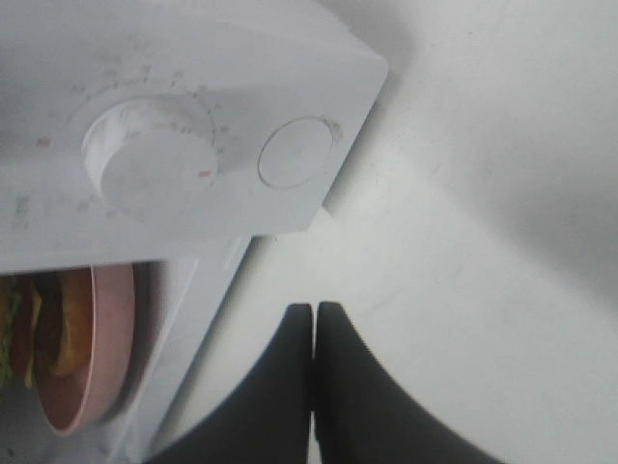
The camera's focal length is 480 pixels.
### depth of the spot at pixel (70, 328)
approximately 338 mm

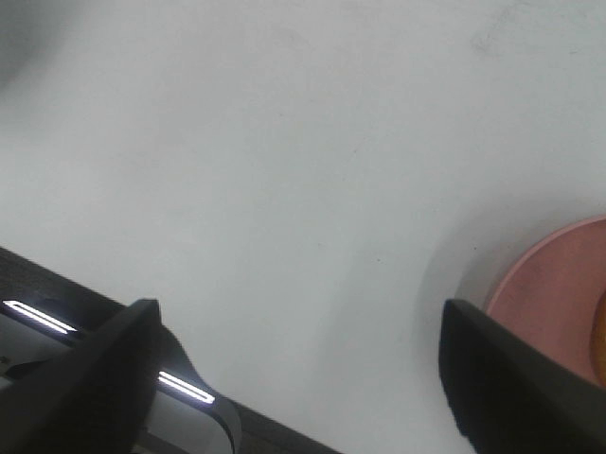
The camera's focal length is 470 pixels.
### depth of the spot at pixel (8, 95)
approximately 334 mm

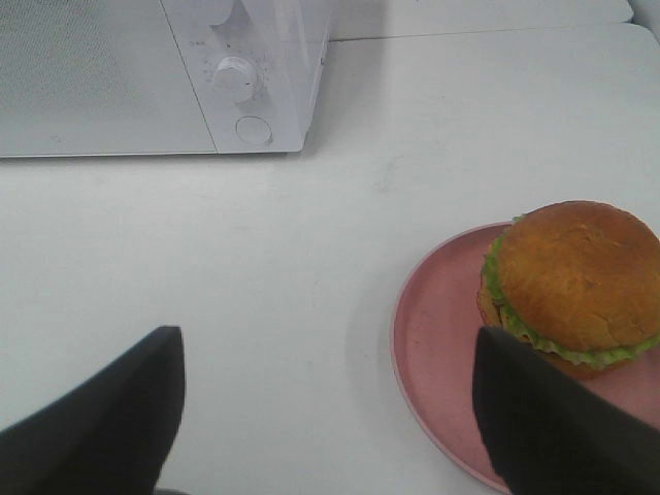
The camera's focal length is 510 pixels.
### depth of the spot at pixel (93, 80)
approximately 494 mm

